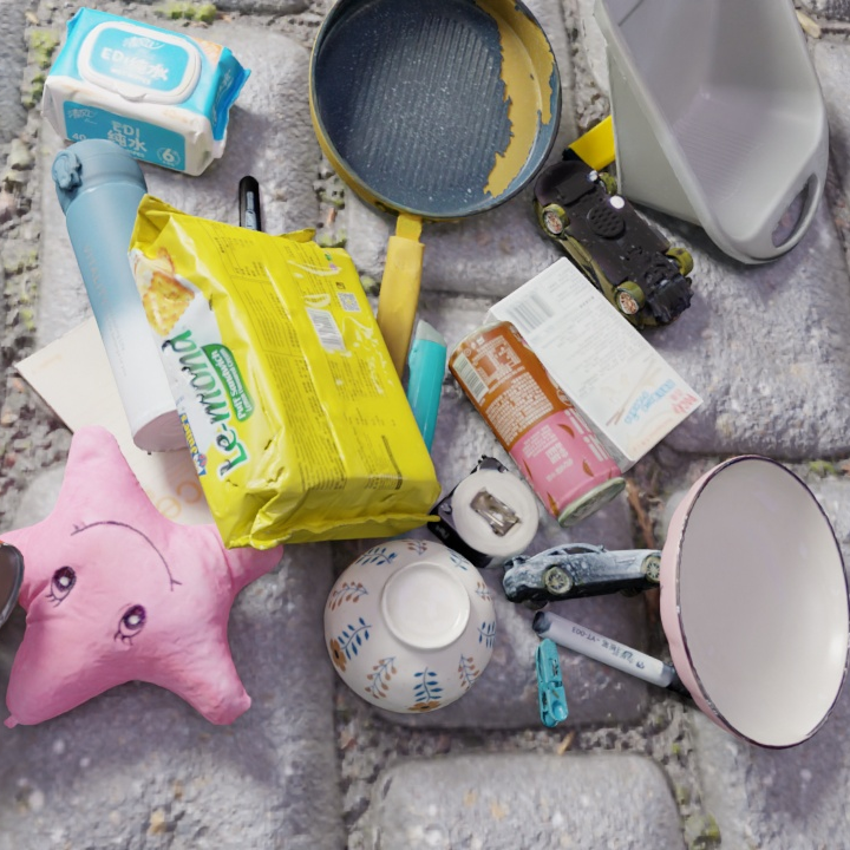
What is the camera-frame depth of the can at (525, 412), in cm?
75.9
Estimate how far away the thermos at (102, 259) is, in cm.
72.7
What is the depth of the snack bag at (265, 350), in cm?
69.1
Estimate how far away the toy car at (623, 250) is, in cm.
85.4
